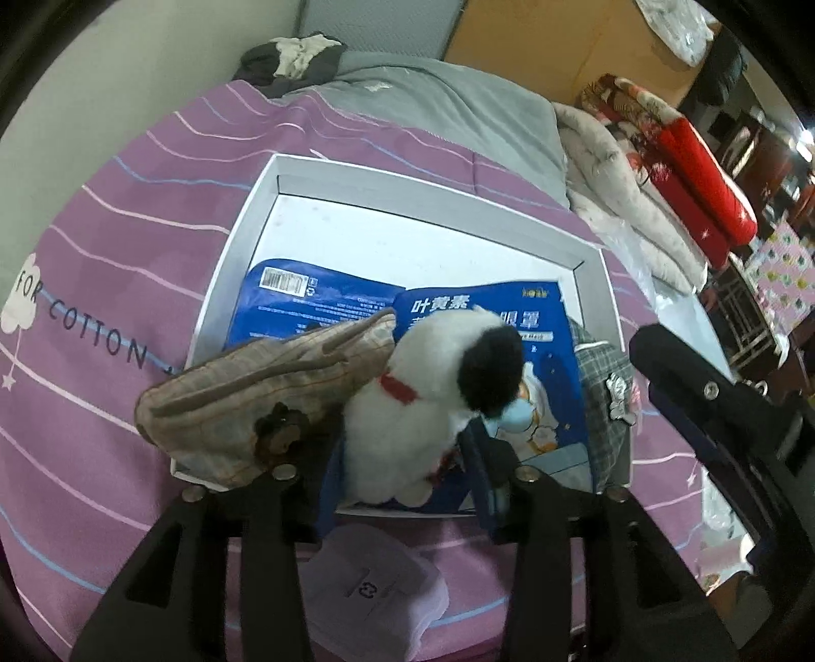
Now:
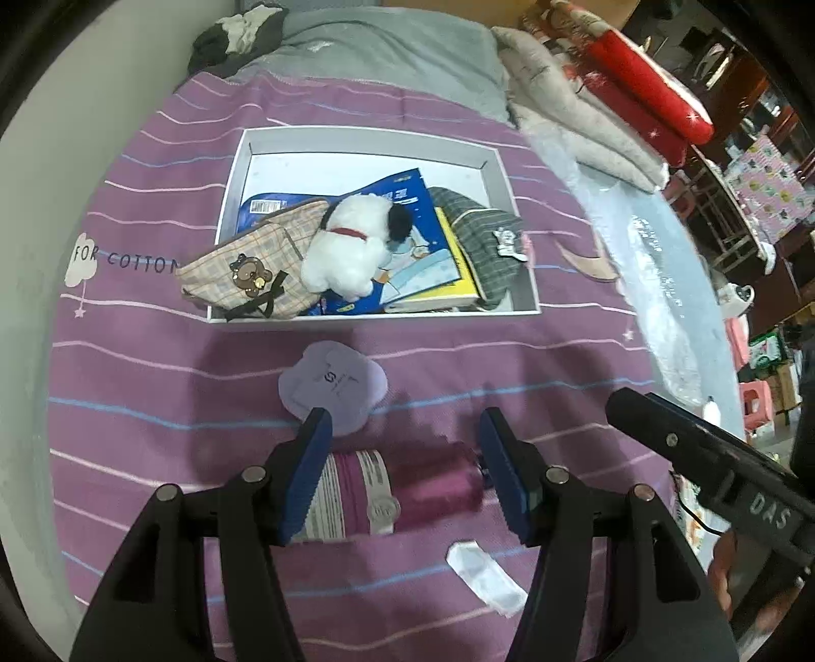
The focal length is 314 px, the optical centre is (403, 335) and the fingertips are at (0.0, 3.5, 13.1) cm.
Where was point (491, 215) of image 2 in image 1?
[603, 354]
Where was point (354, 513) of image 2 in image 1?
out of view
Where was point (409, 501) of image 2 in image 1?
out of view
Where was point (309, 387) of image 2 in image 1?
[336, 602]
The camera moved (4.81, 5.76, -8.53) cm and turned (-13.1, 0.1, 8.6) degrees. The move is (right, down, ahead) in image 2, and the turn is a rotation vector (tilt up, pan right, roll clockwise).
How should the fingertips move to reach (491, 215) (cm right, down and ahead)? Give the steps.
Match in image 1: (603, 354)
Lens distortion: too large to triangulate
Depth by eye: about 25.1 cm
Right of the camera: about 7.6 cm
Down from the camera: about -10.4 cm
Offset = (right, down, depth) - fingertips = (7.6, -10.4, 25.1) - (0.0, 3.5, 13.1) = (7.6, -13.9, 12.0) cm
Between the fingers? no
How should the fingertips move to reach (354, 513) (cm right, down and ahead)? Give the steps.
Match in image 1: out of view, so can't triangulate
Depth by eye: about 14.3 cm
Right of the camera: about -2.6 cm
Down from the camera: about 9.3 cm
Offset = (right, down, depth) - fingertips = (-2.6, 9.3, 14.3) - (0.0, 3.5, 13.1) = (-2.6, 5.8, 1.2) cm
Between the fingers? no
